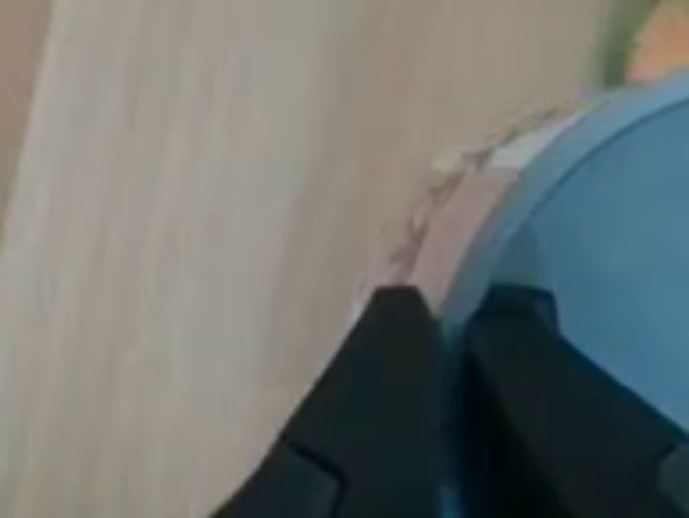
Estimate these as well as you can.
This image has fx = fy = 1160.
What's the z-distance of point (498,101) from the camera? Answer in metres. Answer: 0.229 meters, roughly.
Measure the straight-line distance from point (687,162) to point (187,462). Answer in metres. Answer: 0.114 meters or so.
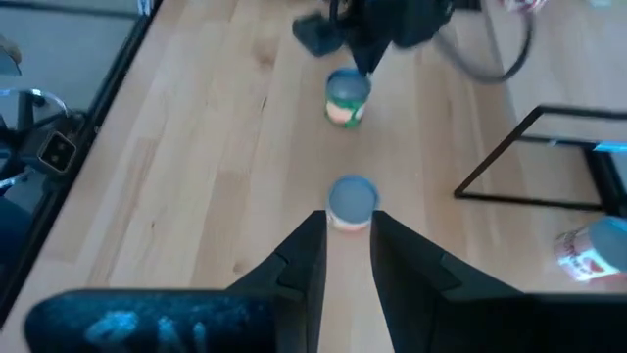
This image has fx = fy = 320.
What's the z-distance of point (384,19) from the camera? Answer in metres. Answer: 0.323 meters, roughly.
Measure the straight-line distance from point (439,106) to point (591,104). Answer in metres. Answer: 0.204 meters or so.
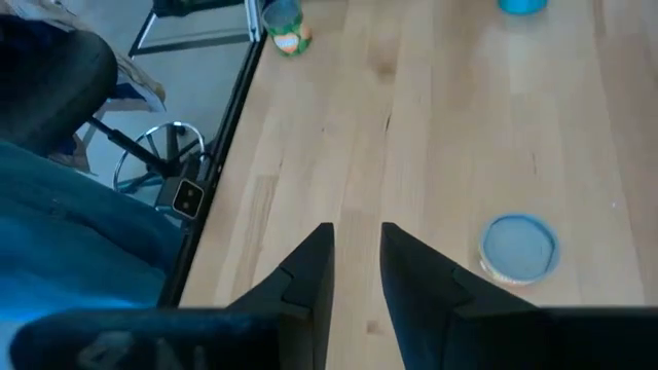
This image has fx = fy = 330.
What's the z-distance of point (426,337) from the camera? Answer in metres. Answer: 0.073 meters, roughly.
Measure the straight-line distance from point (166,123) to point (464,183). Answer in metres. Answer: 1.632 meters or so.
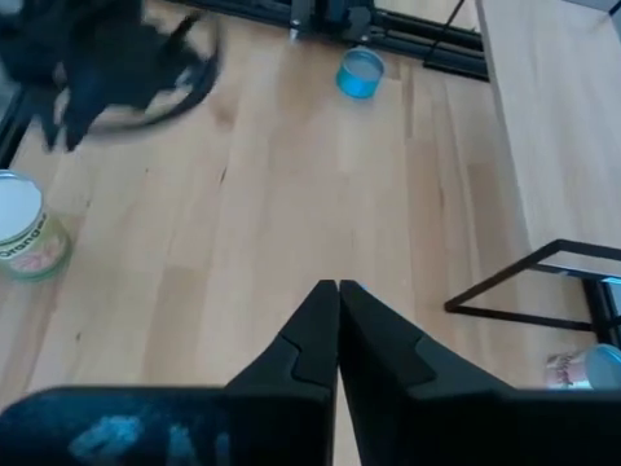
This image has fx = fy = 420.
What's the z-distance of point (316,30) from the camera? Answer in metres. Answer: 0.627 meters, roughly.
Measure the straight-line distance from point (221,101) to point (498,158). Answer in metres. Answer: 0.411 meters or so.
